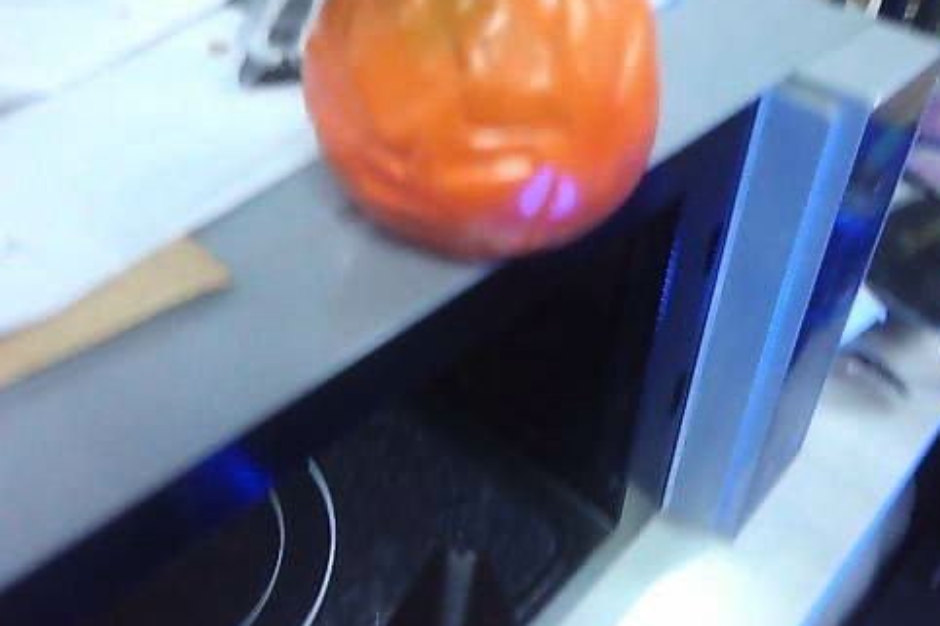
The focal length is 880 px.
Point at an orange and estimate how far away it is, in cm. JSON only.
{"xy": [484, 75], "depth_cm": 16.2}
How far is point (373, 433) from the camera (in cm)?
43.9
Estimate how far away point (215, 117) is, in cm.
24.5
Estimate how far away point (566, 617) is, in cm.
39.5
